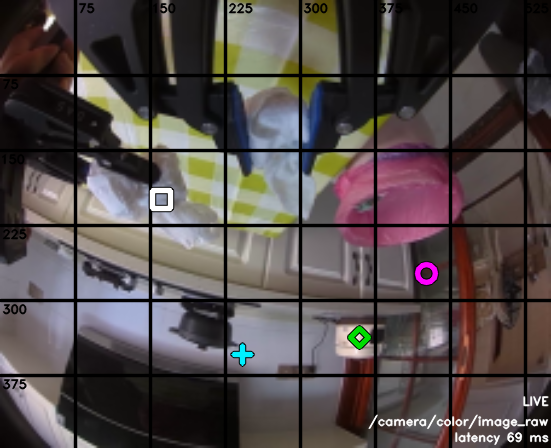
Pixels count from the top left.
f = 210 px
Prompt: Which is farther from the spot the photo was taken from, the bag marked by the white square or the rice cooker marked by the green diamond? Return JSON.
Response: {"value": "rice cooker"}

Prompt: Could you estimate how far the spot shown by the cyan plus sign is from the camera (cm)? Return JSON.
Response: {"value_cm": 99.4}

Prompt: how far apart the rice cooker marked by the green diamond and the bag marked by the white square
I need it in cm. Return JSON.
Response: {"value_cm": 106.4}

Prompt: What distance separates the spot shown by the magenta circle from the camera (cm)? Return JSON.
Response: {"value_cm": 96.8}

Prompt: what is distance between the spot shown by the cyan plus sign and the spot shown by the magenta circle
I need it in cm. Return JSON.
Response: {"value_cm": 112.4}

